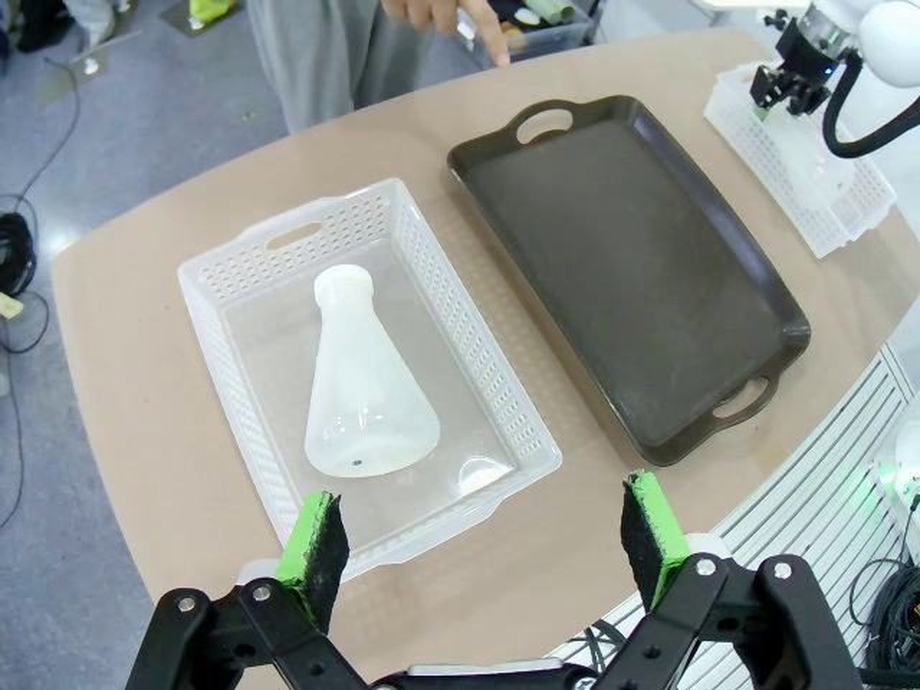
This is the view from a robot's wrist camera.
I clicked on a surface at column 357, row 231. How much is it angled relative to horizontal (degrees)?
About 83°

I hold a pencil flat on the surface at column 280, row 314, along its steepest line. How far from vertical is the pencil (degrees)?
About 89°

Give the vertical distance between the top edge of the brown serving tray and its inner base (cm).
About 2.5 centimeters

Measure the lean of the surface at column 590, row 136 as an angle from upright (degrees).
About 88°

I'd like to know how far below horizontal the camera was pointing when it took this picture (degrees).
About 69°

